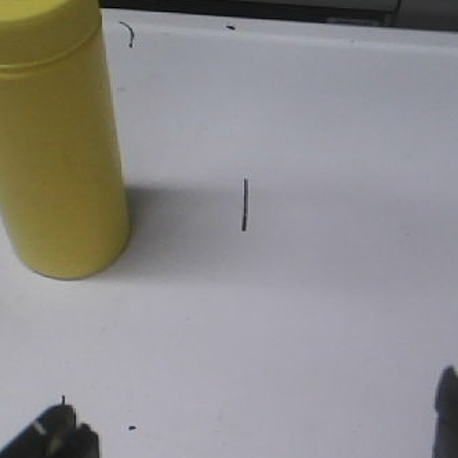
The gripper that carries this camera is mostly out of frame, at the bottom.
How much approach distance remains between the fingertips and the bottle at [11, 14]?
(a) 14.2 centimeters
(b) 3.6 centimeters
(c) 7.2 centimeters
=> (a)
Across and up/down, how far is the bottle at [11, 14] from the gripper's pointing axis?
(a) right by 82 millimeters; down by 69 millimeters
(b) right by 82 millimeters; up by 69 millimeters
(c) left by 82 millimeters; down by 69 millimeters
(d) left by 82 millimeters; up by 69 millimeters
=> (d)
